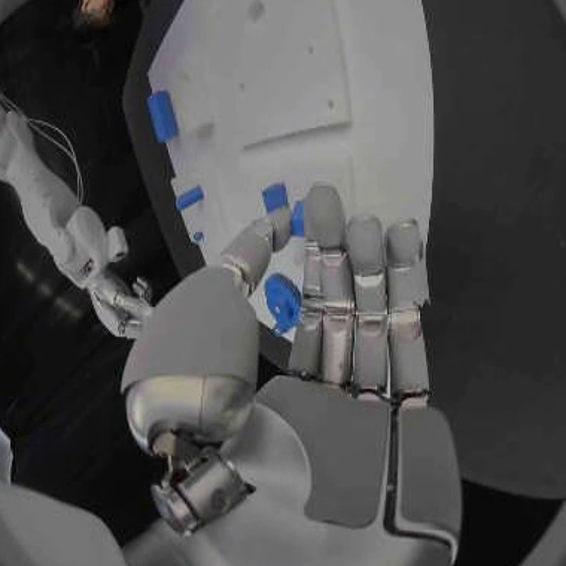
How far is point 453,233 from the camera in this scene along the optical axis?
0.330 feet

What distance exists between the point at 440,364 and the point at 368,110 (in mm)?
178

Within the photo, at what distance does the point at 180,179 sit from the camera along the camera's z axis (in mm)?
291

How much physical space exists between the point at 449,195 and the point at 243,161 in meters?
0.18

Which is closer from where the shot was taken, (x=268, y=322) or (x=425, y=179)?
(x=425, y=179)

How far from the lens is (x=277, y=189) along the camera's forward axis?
15.4 centimetres

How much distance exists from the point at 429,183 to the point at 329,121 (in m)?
0.07

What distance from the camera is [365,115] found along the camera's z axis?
0.328 ft

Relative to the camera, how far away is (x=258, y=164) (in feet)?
0.57

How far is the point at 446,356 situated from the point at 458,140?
14.1 centimetres

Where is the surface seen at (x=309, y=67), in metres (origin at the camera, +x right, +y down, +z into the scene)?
(0.016, -0.106, 0.098)

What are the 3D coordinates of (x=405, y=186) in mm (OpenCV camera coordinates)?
(75, -46, 105)

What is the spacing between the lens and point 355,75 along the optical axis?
0.09 metres

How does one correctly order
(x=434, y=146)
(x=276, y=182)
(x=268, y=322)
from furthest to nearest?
1. (x=268, y=322)
2. (x=276, y=182)
3. (x=434, y=146)

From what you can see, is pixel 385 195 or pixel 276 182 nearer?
pixel 385 195

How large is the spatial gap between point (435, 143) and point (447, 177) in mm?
18

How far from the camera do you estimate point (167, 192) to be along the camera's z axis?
427mm

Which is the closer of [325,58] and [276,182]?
[325,58]

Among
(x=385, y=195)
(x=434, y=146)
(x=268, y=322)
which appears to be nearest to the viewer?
(x=434, y=146)

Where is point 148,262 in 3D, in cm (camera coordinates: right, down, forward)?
(-79.4, -8.4, 104.9)

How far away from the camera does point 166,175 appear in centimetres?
38.3

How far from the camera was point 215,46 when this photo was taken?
13.2cm

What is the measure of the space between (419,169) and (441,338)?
0.376 feet
